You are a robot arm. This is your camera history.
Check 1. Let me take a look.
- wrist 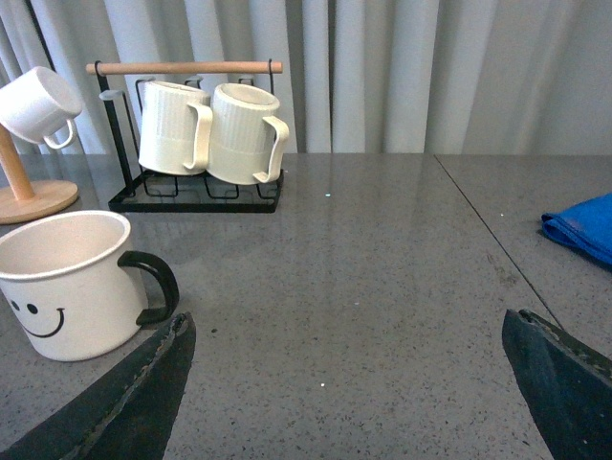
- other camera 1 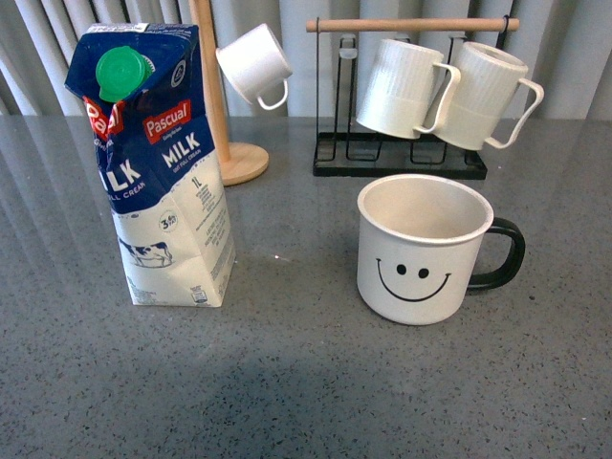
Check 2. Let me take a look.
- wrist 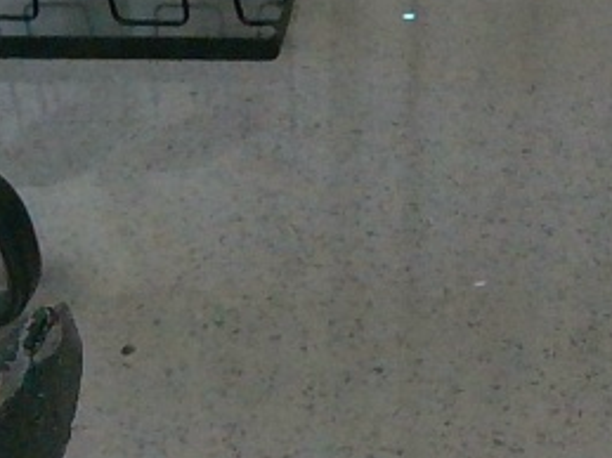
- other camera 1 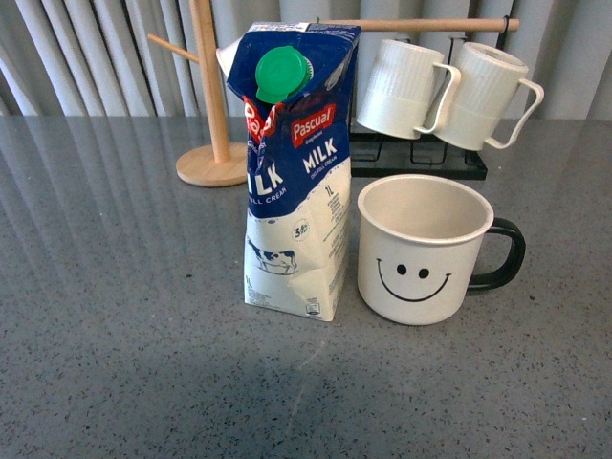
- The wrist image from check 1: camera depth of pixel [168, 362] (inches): 3.3
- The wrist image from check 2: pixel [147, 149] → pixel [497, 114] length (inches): 6.5
